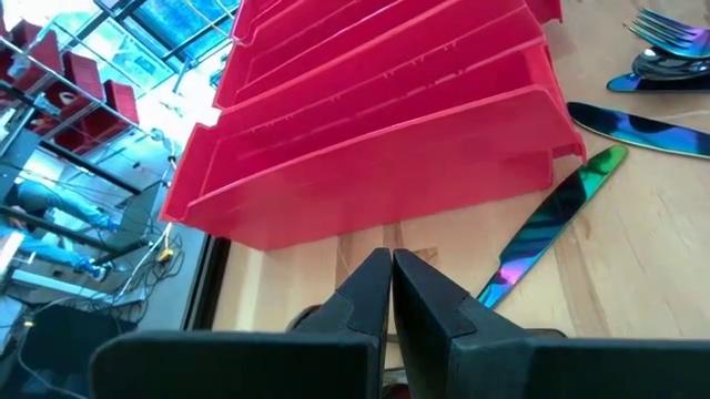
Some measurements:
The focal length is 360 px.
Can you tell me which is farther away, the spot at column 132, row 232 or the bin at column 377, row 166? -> The spot at column 132, row 232
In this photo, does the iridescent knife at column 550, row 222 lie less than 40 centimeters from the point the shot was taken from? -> Yes
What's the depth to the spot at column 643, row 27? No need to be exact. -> Roughly 24 centimeters
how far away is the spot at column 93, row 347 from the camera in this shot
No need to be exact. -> Roughly 204 centimeters
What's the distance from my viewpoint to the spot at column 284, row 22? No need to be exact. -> Roughly 37 centimeters
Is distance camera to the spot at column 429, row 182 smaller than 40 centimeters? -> Yes
